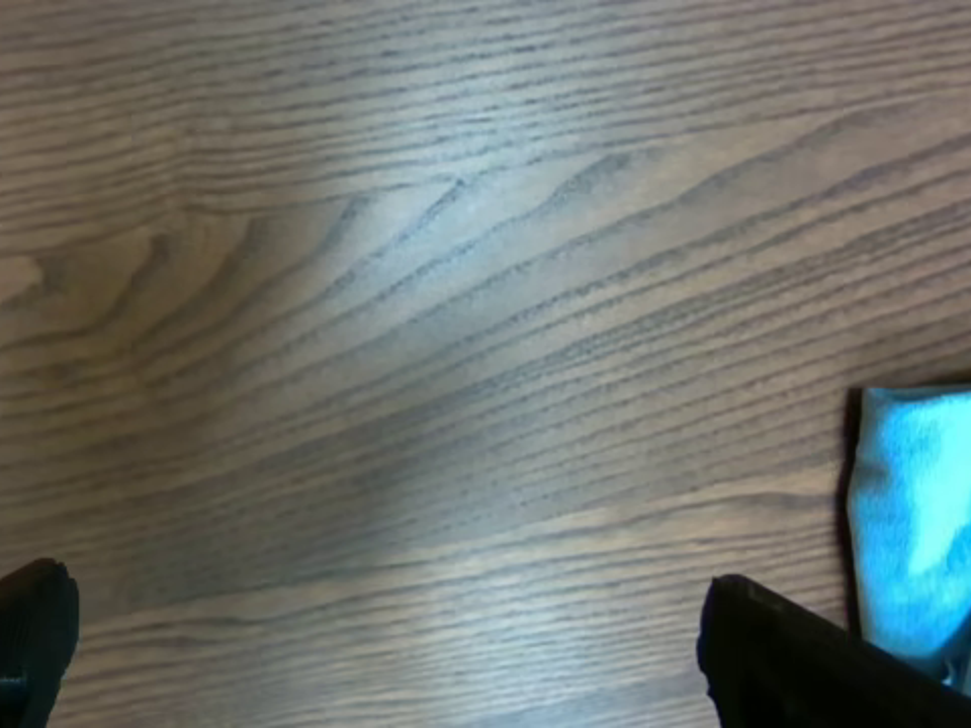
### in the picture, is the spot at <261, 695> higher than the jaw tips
No

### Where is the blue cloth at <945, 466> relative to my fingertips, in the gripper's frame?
Right by 18.8 centimeters / down by 5.5 centimeters / forward by 11.2 centimeters

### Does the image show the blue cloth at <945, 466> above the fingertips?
Yes

